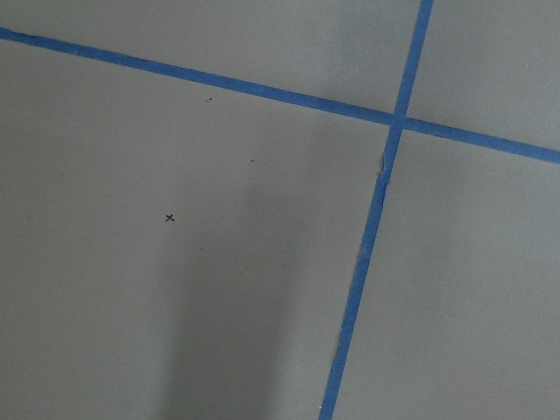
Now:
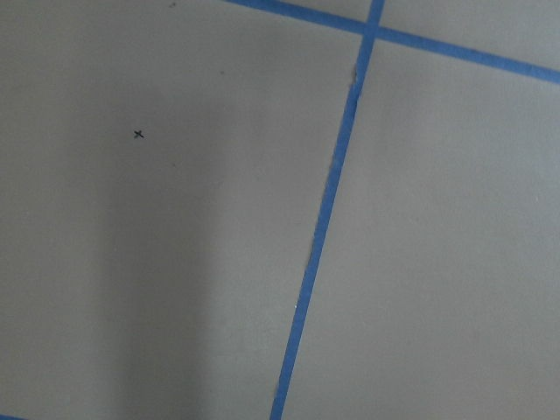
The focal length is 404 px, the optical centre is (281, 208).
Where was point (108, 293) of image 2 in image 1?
[125, 380]
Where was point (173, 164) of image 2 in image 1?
[200, 249]
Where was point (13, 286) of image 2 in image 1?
[34, 366]
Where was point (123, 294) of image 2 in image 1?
[140, 381]
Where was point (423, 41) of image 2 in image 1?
[453, 131]
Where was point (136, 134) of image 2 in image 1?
[167, 218]
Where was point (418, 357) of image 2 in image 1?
out of view
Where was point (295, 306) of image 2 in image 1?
[320, 407]
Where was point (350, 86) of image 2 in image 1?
[378, 174]
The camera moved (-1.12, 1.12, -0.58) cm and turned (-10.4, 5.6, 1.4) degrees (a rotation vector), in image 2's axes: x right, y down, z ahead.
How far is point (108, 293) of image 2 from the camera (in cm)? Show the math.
Match in image 1: (125, 380)
Lens distortion: small
Corrected for the turn = (125, 380) rotated by (10.4, -5.6, -1.4) degrees = (92, 308)
Shift in x = 92 - 108 = -16 px
Pixels from centre = 92 - 281 = -189 px
Depth = (focal length · move right - pixels from centre · move ahead) / shift = (404 · (-1.12) - (-189) · (-0.58)) / (-16) = (-452.48 - 109.62) / (-16) = -562.1 / (-16) = 35.1 cm
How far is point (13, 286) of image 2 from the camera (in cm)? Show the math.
Match in image 1: (34, 366)
Lens distortion: small
Corrected for the turn = (34, 366) rotated by (10.4, -5.6, -1.4) degrees = (-5, 300)
Shift in x = -5 - 13 = -18 px
Pixels from centre = -5 - 281 = -286 px
Depth = (focal length · move right - pixels from centre · move ahead) / shift = (404 · (-1.12) - (-286) · (-0.58)) / (-18) = (-452.48 - 165.88) / (-18) = -618.36 / (-18) = 34.4 cm
